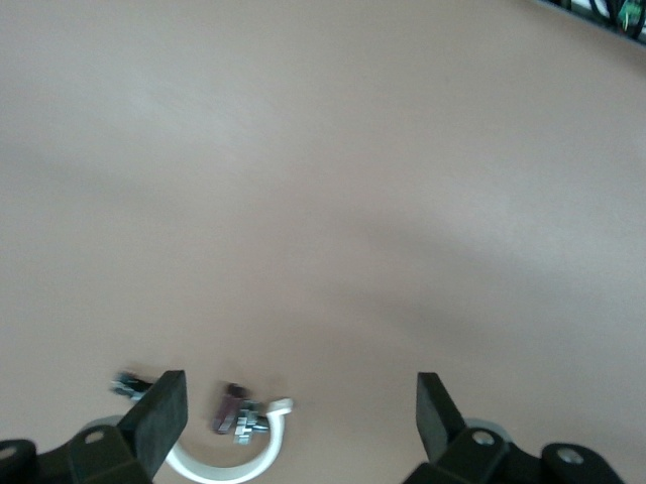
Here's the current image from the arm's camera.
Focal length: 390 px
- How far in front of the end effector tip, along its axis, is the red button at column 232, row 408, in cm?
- Approximately 33.0 centimetres
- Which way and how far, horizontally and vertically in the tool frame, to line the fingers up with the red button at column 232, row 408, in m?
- Left by 0.112 metres and down by 0.180 metres
